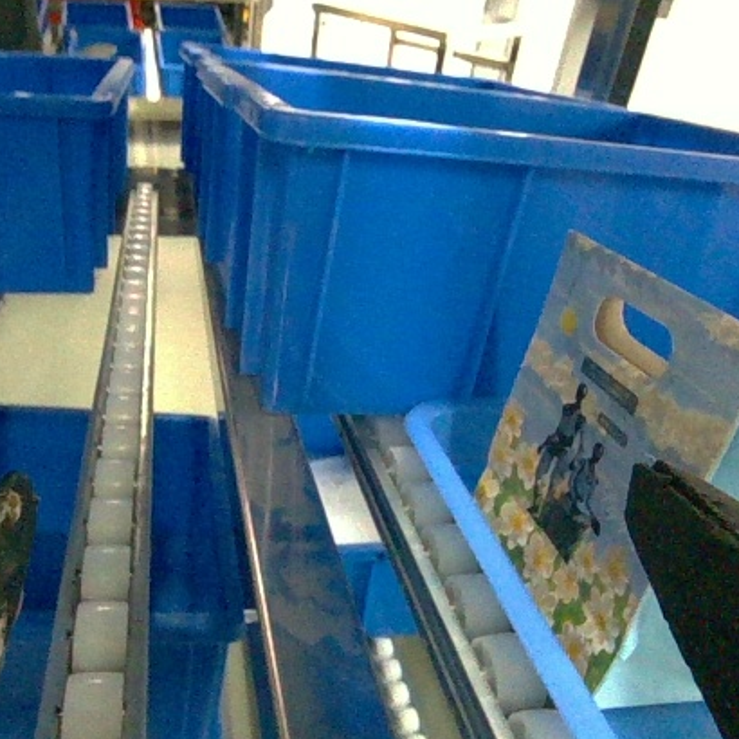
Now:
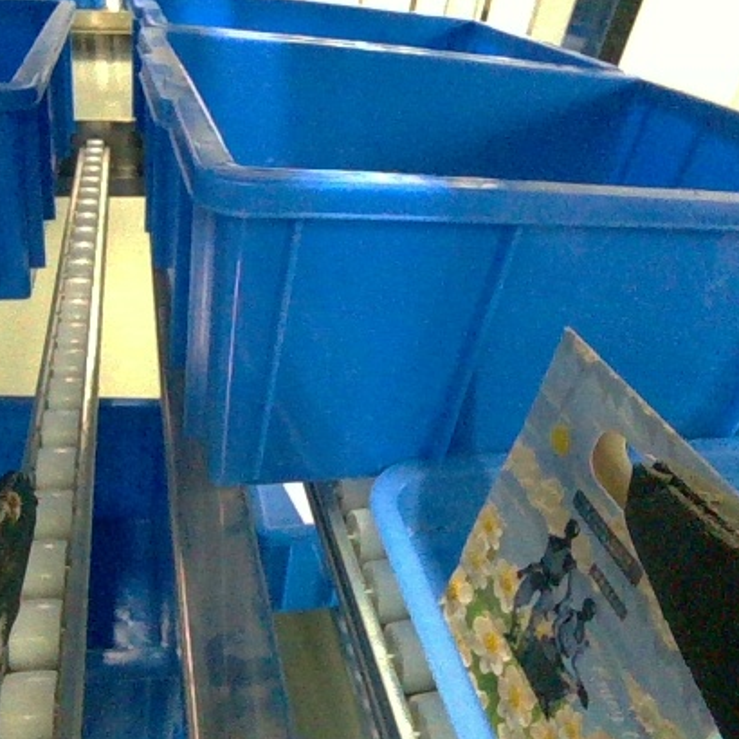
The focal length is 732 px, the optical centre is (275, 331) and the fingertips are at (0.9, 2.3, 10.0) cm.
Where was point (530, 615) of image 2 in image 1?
[550, 481]
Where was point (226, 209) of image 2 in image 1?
[288, 139]
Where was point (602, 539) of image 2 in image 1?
[606, 388]
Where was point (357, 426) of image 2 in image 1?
[393, 361]
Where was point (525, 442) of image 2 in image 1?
[540, 336]
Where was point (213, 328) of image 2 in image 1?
[271, 259]
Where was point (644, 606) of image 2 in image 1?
[640, 427]
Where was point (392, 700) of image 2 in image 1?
[430, 583]
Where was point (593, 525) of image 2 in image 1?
[598, 380]
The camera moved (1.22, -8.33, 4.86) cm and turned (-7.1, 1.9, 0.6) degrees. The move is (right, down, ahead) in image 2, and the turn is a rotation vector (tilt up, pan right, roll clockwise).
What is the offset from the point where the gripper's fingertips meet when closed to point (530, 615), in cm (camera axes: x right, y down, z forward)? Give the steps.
Same point in image 1: (550, 481)
Lens distortion: small
With the camera's turn undone = (550, 481) rotated by (7.1, -1.9, -0.6) degrees = (519, 385)
Disparity in y = 385 - 615 = -230 px
Pixels from centre = 385 - 331 = 54 px
Depth = (focal length · move down - pixels from centre · move ahead) / disparity = (732 · (-8.33) - 54 · 4.86) / (-230) = (-6097.56 - 262.44) / (-230) = -6360 / (-230) = 27.7 cm
Right of the camera = (x - centre x) · depth / focal length = (530 - 275) · 27.7 / 732 = 9.6 cm
Down from the camera = (y - centre y) · depth / focal length = (615 - 331) · 27.7 / 732 = 10.7 cm
From the fingertips = (right, down, depth) - fingertips = (9.6, 10.7, 27.7) - (0.9, 2.3, 10.0) = (8.7, 8.4, 17.7) cm
Is that point where the fingertips would close? no
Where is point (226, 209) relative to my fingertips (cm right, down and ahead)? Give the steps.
Same point in image 1: (288, 139)
Lens distortion: small
With the camera's turn undone = (288, 139) rotated by (7.1, -1.9, -0.6) degrees = (261, 38)
Disparity in y = 38 - 209 = -171 px
Pixels from centre = 38 - 331 = -293 px
Depth = (focal length · move down - pixels from centre · move ahead) / disparity = (732 · (-8.33) - (-293) · 4.86) / (-171) = (-6097.56 - (-1423.98)) / (-171) = -4673.58 / (-171) = 27.3 cm
Right of the camera = (x - centre x) · depth / focal length = (226 - 275) · 27.3 / 732 = -1.8 cm
Down from the camera = (y - centre y) · depth / focal length = (209 - 331) · 27.3 / 732 = -4.5 cm
From the fingertips = (right, down, depth) - fingertips = (-1.8, -4.5, 27.3) - (0.9, 2.3, 10.0) = (-2.7, -6.8, 17.3) cm
Is that point where the fingertips would close? no
